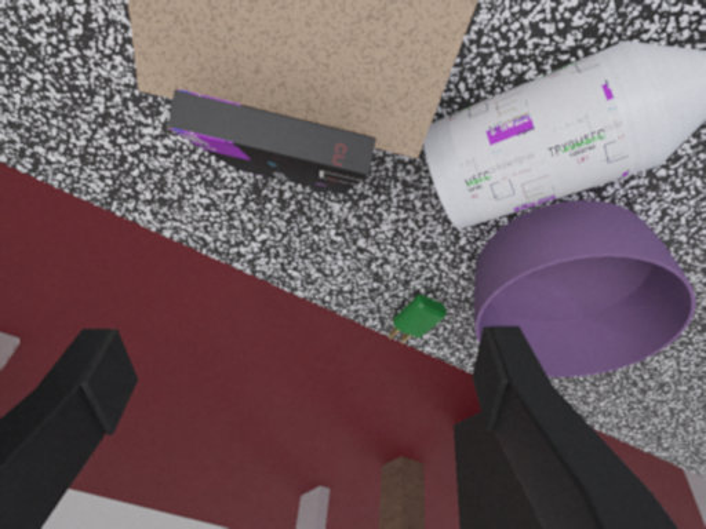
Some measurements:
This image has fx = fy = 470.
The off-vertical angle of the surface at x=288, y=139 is 48 degrees.
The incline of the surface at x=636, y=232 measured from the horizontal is 84 degrees.
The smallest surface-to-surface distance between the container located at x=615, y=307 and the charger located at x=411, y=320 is 3.0 centimetres.
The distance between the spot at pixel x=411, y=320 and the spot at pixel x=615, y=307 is 16.1 centimetres.
